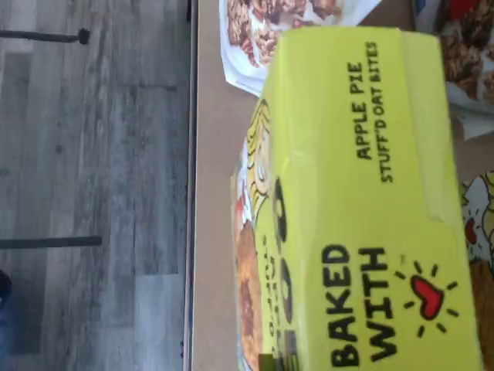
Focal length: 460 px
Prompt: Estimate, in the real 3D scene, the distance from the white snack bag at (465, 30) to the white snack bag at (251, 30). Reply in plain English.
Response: Looks like 12.4 centimeters.

